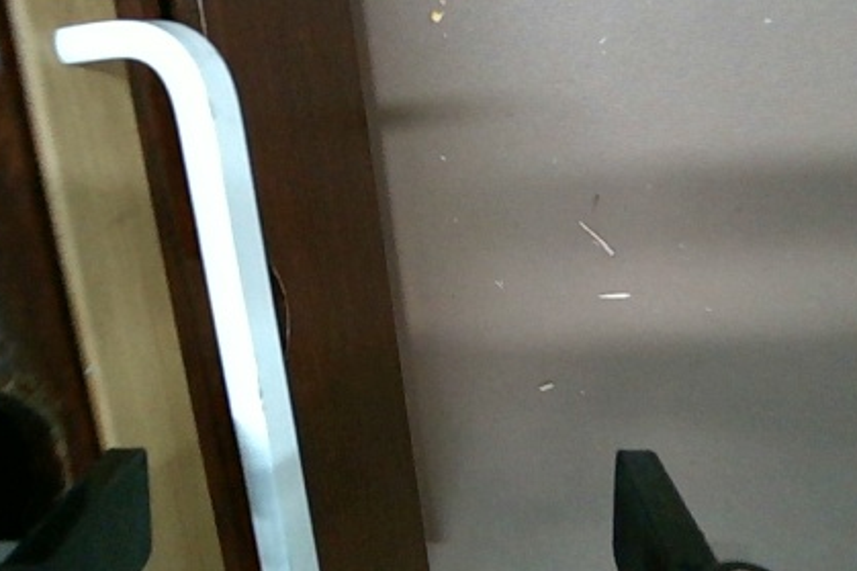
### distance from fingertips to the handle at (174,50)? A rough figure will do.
95mm

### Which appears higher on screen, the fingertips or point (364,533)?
the fingertips

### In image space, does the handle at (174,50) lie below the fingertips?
no

